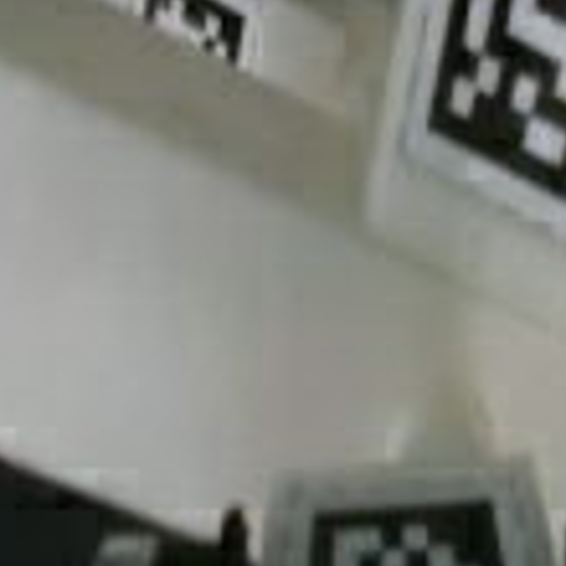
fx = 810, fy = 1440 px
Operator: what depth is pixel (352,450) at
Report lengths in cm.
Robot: Approx. 11.0 cm.
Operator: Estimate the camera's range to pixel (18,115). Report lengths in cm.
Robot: Approx. 10.1 cm.
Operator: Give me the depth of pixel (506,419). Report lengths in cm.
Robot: Approx. 10.9 cm.
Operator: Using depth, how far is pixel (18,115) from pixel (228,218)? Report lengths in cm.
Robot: Approx. 2.6 cm.
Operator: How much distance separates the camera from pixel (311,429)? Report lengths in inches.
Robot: Approx. 4.3 in.
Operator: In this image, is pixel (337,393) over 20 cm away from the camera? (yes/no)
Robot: No.
